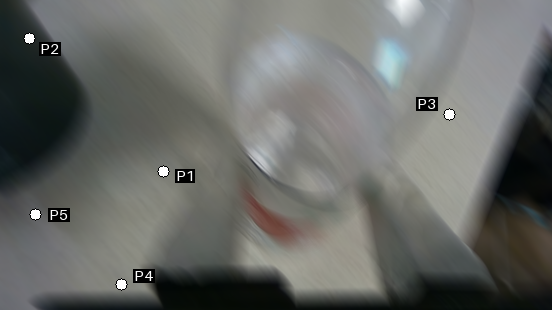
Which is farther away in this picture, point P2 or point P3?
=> Point P3.
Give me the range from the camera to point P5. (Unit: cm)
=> ~16.0 centimeters.
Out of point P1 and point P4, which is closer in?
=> Point P4.
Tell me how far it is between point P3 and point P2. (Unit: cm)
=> ~31.8 centimeters.
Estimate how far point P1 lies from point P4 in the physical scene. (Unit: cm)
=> ~7.0 centimeters.
